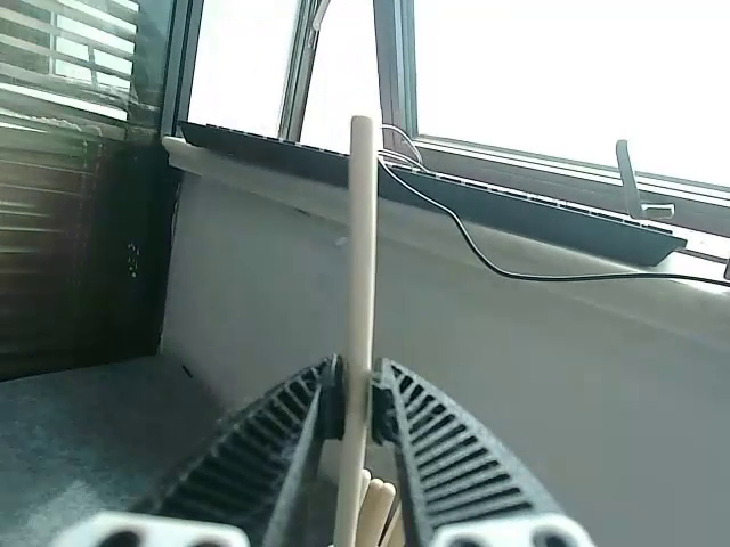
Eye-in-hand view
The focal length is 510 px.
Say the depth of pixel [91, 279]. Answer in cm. Around 59 centimeters.
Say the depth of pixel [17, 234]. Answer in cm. Around 53 centimeters.
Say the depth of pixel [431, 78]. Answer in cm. Around 80 centimeters.
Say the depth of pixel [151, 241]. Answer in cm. Around 63 centimeters.
